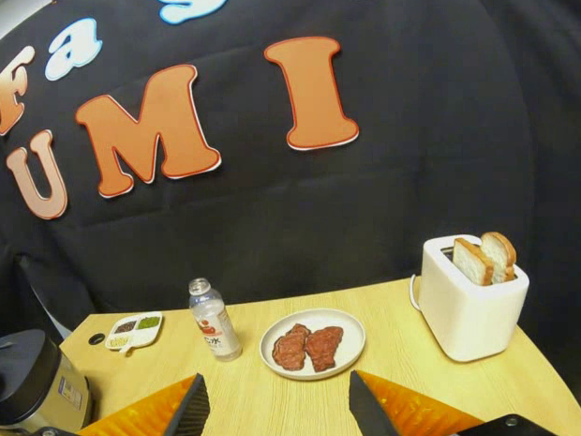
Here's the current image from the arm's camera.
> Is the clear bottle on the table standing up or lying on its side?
The clear bottle is standing upright.
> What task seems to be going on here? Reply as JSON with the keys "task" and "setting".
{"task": "handling food or kitchen items with a gripper, exact step unclear", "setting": "a tabletop in front of a dark cloth backdrop"}
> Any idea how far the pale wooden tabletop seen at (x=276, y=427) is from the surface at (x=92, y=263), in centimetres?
About 80.5cm
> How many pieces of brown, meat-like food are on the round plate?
Two pieces
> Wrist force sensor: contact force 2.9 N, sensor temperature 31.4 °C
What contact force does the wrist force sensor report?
2.9 N
